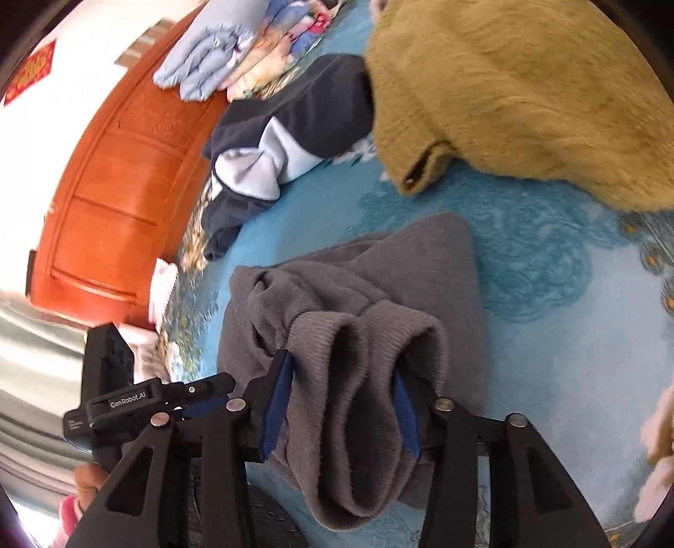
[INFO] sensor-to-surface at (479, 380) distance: 12.0 cm.
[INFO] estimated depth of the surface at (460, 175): 17.1 cm.
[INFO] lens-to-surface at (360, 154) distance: 26.4 cm.
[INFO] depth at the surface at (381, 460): 10.2 cm.
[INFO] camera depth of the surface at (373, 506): 9.6 cm.
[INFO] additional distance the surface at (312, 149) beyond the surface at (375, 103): 5.3 cm.
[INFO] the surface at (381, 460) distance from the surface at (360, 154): 28.3 cm.
